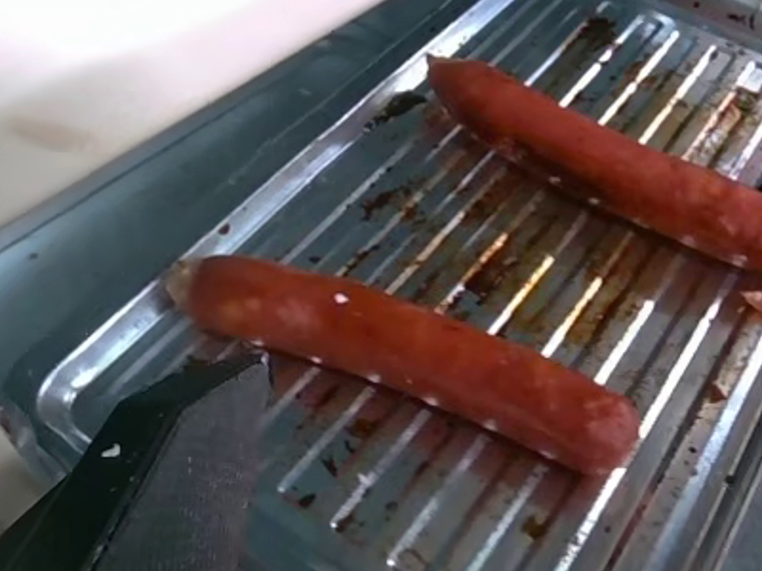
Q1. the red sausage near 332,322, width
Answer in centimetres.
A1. Probably around 1.9 centimeters.

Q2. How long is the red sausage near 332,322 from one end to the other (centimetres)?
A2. It measures roughly 11.5 centimeters.

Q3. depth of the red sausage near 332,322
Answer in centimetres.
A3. The depth is 16.9 centimeters.

